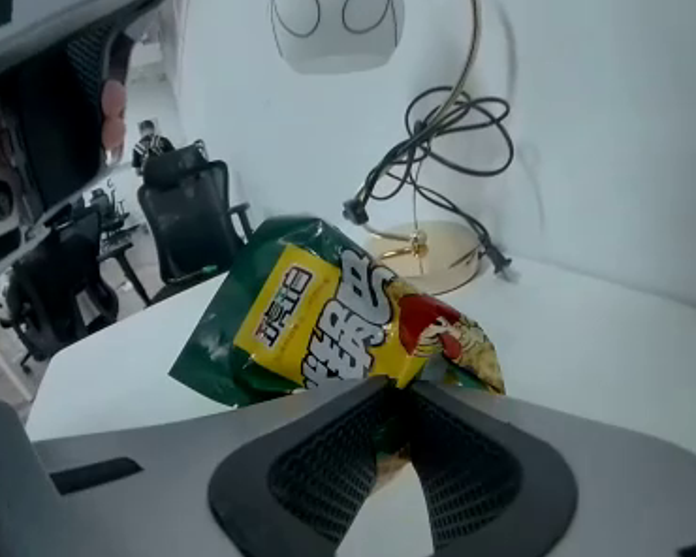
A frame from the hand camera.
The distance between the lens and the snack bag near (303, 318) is 136 millimetres.
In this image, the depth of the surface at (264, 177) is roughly 1096 millimetres.
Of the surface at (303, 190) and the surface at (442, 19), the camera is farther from the surface at (303, 190).
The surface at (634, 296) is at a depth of 197 millimetres.
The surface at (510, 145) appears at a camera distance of 228 millimetres.
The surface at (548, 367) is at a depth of 183 millimetres.
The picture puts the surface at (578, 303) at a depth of 220 millimetres.
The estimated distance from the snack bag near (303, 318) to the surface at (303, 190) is 726 millimetres.
